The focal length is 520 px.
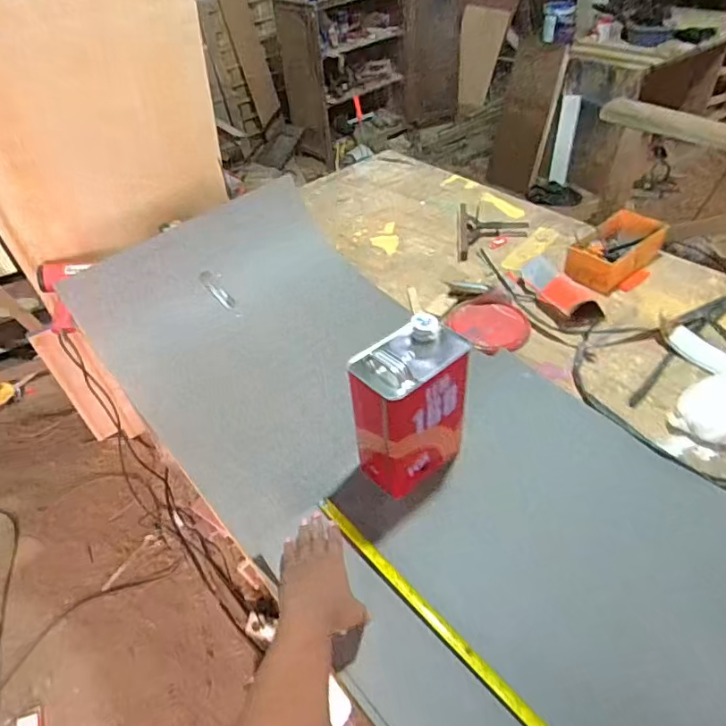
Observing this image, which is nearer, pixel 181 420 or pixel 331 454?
pixel 331 454

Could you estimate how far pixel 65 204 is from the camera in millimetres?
1285

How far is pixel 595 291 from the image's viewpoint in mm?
1198

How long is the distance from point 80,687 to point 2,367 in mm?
1544

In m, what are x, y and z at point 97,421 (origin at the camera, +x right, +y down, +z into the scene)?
(-1.021, 0.225, 1.996)

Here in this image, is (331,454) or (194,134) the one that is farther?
(194,134)

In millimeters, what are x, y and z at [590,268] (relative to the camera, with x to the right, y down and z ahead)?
(549, -227, 1250)

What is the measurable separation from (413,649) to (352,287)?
2.740 feet

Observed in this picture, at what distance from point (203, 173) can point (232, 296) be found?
410 mm

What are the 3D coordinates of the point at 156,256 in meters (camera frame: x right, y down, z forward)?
(-0.470, -0.244, 1.183)

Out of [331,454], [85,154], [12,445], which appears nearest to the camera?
[331,454]

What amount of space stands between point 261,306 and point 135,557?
108.7 cm

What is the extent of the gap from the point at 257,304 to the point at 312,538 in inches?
25.80

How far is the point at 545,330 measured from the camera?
1161 mm

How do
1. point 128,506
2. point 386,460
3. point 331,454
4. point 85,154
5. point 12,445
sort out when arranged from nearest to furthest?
point 386,460
point 331,454
point 85,154
point 128,506
point 12,445

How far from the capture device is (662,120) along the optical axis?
209.0cm

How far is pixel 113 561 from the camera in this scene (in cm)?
175.5

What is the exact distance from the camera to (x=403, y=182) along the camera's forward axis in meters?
1.769

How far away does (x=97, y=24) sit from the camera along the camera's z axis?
1.101 meters

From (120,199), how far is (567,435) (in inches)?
48.37

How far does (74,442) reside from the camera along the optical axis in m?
2.121

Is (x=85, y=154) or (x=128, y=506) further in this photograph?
(x=128, y=506)

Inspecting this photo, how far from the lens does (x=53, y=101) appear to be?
3.744 feet
